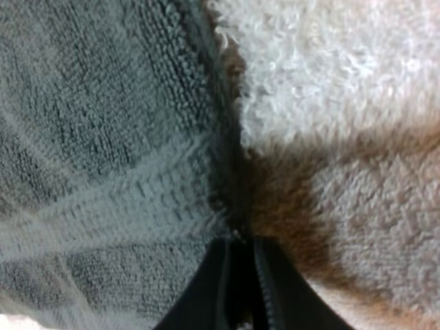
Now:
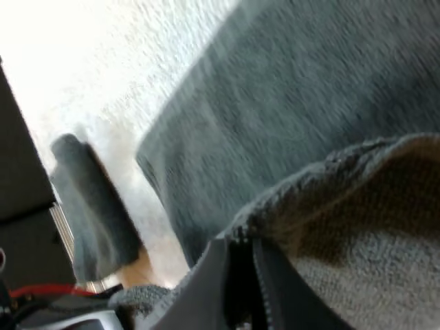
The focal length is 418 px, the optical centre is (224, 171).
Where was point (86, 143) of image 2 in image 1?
out of view
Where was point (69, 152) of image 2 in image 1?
out of view
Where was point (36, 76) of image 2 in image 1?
out of view
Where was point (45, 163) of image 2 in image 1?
out of view
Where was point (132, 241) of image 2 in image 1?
out of view
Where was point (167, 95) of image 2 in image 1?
out of view
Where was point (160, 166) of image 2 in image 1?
out of view
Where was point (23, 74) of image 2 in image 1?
out of view
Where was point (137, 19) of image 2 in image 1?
out of view
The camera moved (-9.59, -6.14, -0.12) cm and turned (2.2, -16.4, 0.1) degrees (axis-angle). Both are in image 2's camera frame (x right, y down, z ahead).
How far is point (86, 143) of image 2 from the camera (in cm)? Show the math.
In image 1: out of view, so can't triangulate
Depth by eye ≈ 46.7 cm
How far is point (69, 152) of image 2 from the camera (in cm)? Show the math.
In image 1: out of view, so can't triangulate
Depth by eye ≈ 43.9 cm
